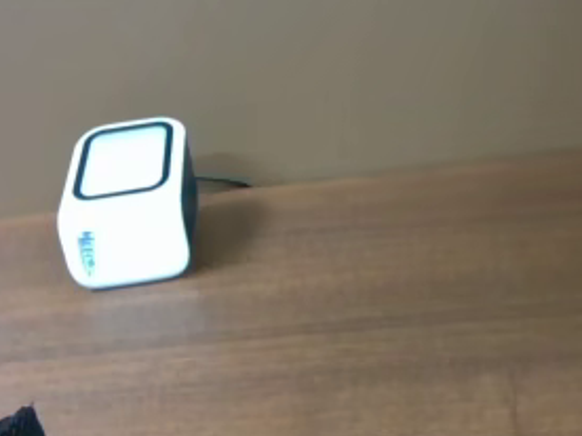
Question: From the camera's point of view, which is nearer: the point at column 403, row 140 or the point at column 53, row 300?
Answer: point at column 53, row 300

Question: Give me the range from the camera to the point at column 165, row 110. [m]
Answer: 0.623

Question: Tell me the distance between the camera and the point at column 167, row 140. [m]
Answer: 0.548

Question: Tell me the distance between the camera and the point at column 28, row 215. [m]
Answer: 0.676

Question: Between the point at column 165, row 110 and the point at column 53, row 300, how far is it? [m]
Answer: 0.194

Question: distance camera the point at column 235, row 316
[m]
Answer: 0.463

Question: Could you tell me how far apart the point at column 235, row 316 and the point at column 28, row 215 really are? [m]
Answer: 0.305

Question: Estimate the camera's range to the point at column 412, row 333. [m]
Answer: 0.410

